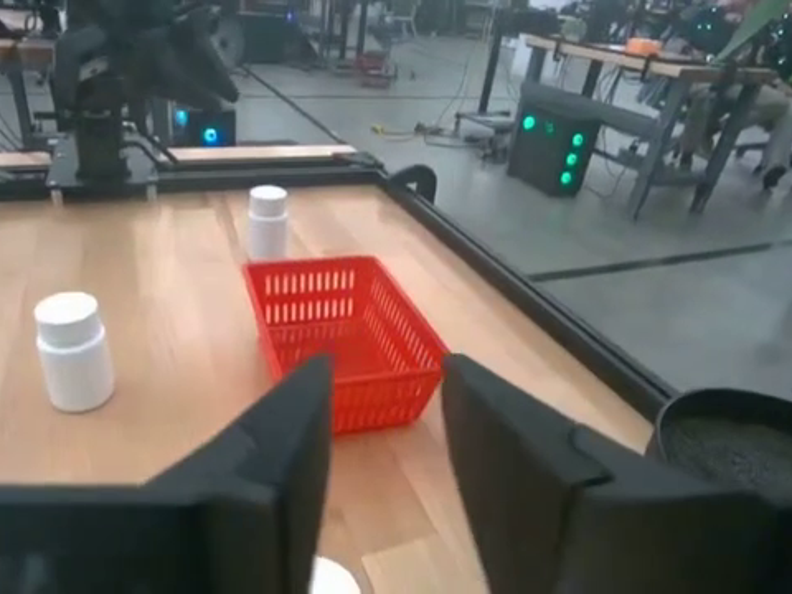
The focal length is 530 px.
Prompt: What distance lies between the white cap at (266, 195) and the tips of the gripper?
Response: 43.6 cm

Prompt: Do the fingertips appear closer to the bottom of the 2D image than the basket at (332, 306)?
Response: yes

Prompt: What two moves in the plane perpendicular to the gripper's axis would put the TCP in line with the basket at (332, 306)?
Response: left 1.3 cm and down 11.0 cm

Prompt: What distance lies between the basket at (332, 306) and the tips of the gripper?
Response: 34.2 cm

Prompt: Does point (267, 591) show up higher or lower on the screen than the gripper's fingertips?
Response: lower

